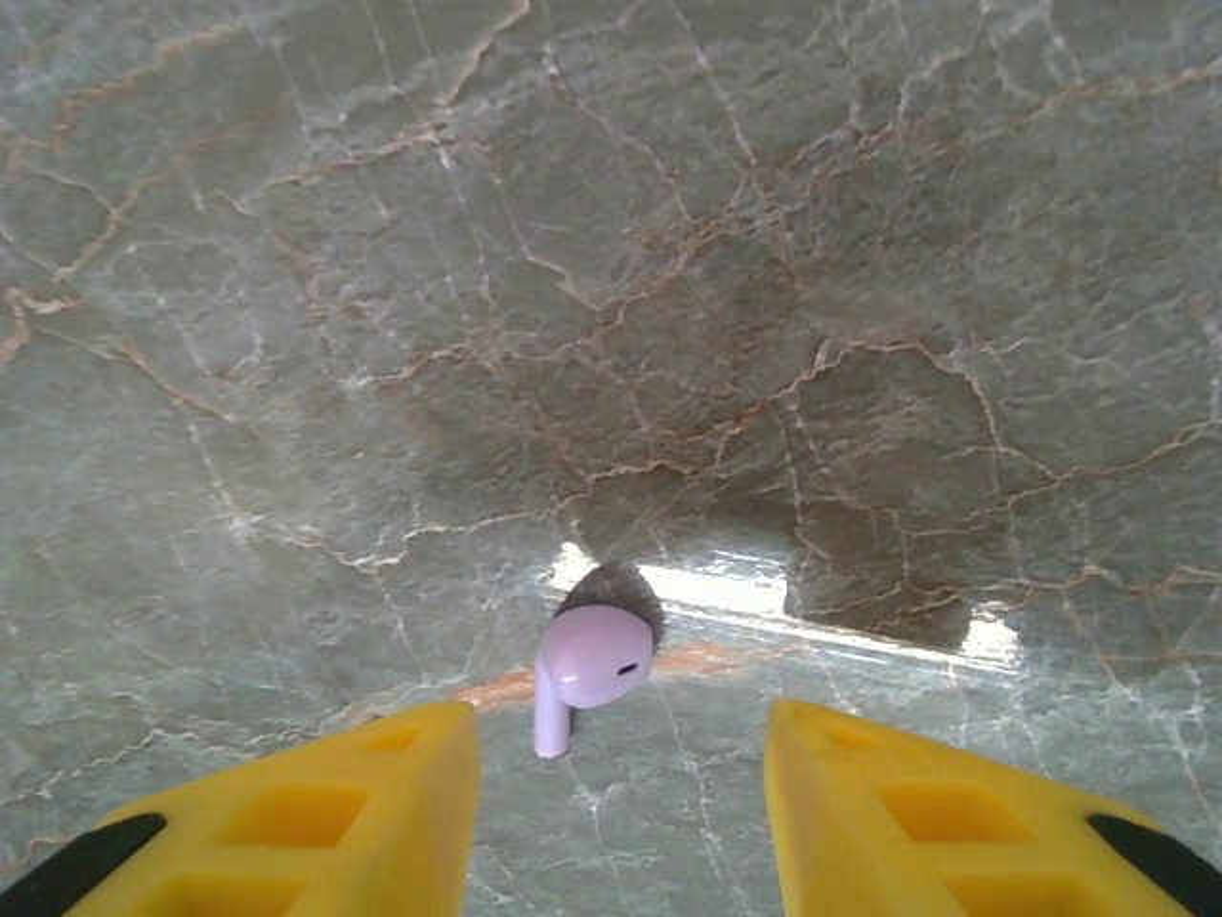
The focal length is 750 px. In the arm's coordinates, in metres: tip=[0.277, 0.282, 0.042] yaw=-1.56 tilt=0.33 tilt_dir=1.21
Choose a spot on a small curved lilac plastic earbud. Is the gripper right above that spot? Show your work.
Small curved lilac plastic earbud: at (596, 648)
Going straight down, the gripper lands at: (660, 649)
Error right in the image ≈ -0.009 m
Error up in the image ≈ 0.001 m
Image right, in the arm's axes = (cos(yaw), sin(yaw)) = (cos(-1.56), sin(-1.56)) = (0.011, -1.000)
Image up, in the arm's axes = (-sin(yaw), cos(yaw)) = (1.000, 0.011)
Move = error right × image right + error up × image up = -0.009 × (0.011, -1.000) + 0.001 × (1.000, 0.011) = (0.001, 0.009) m
Target = tip + move = (0.277, 0.282) + (0.001, 0.009) = (0.278, 0.291) m
Distance to move = √(0.001² + 0.009²) = 0.009 m
Lined up (within 0.02 m)? 0.009 < 0.02, so yes
